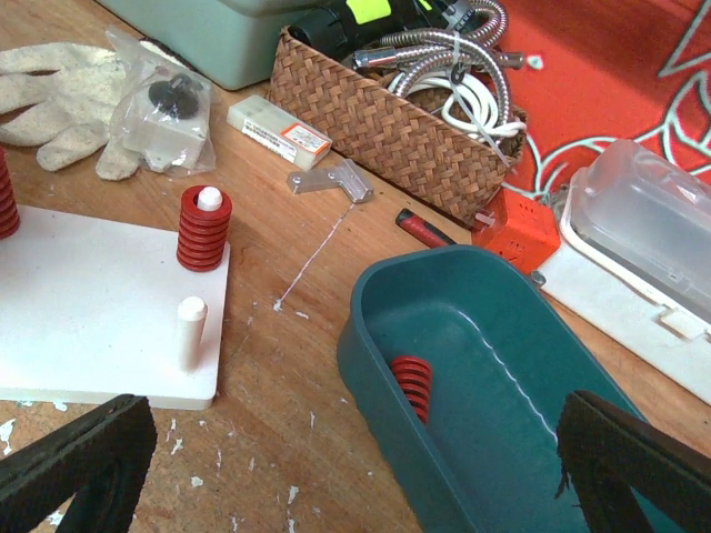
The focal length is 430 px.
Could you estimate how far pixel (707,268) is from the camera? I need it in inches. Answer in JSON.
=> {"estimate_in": 14.1}
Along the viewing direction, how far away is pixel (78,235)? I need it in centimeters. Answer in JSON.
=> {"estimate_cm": 27.0}
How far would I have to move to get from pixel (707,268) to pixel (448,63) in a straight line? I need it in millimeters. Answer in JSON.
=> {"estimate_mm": 296}
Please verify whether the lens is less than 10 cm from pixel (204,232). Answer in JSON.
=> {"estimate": false}
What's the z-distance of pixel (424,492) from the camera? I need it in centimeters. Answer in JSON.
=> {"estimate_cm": 22.5}
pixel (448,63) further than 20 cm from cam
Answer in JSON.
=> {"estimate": true}
